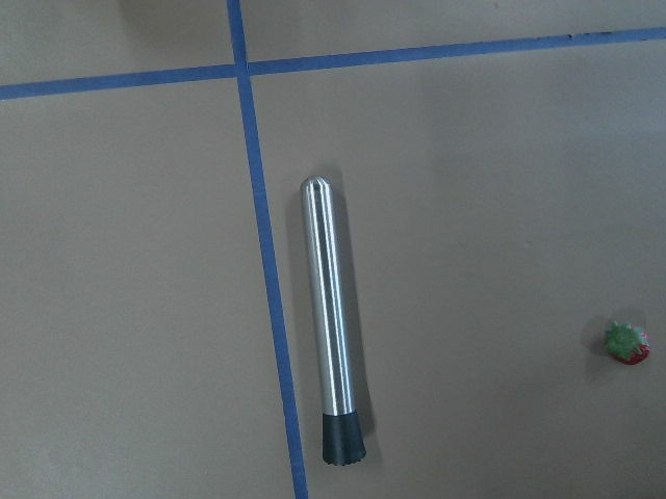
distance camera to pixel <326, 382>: 0.357 m.
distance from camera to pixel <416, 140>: 0.377 m.
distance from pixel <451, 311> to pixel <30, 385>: 0.315 m.
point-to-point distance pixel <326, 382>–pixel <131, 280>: 0.160 m.
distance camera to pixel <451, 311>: 0.381 m.
